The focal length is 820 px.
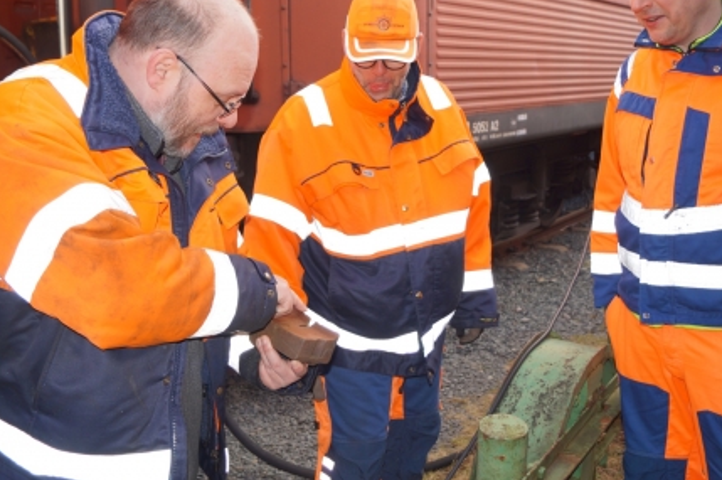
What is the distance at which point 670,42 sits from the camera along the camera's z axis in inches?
96.1

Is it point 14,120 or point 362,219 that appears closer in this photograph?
point 14,120

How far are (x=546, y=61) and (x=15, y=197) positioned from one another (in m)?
5.27

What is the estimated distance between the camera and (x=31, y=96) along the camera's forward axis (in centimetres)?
144

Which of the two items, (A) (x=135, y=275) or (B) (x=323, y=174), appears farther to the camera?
(B) (x=323, y=174)

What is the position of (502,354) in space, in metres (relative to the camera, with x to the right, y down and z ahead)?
(0.87, 0.71, 5.12)

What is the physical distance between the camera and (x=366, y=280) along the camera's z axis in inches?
100.0

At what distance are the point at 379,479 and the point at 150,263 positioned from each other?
60.6 inches

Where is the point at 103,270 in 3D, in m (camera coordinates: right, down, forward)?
(-0.42, 0.05, 1.35)

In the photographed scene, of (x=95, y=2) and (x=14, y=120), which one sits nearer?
(x=14, y=120)

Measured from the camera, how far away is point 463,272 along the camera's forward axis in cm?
277

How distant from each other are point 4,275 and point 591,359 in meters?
2.23

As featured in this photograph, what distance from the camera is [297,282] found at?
8.64 ft

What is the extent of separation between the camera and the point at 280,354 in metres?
1.98

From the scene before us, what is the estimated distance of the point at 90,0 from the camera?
4082 mm

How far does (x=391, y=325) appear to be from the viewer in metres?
2.57

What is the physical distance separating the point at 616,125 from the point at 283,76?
1.93 m

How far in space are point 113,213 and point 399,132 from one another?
135 centimetres

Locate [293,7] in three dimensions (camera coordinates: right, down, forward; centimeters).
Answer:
(-34, -117, 408)

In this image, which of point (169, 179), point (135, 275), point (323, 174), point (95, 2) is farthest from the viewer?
point (95, 2)

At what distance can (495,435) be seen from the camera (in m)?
2.47

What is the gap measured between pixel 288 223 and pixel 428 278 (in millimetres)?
472

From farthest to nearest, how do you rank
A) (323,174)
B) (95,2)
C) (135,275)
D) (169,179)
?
(95,2)
(323,174)
(169,179)
(135,275)
